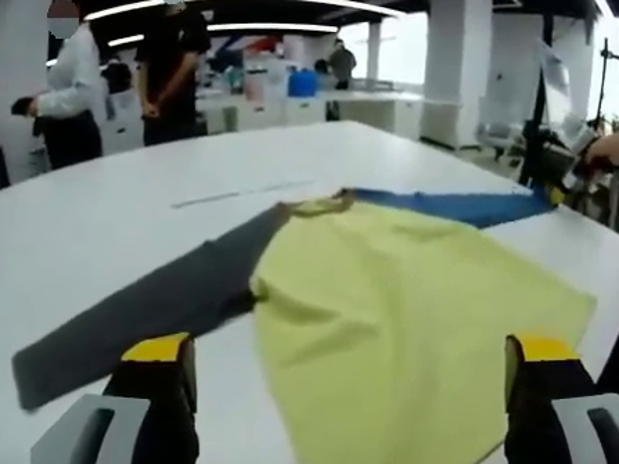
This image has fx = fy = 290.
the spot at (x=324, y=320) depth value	10.2 in
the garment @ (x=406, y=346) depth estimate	9.1 in
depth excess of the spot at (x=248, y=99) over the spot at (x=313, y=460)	88.2 in
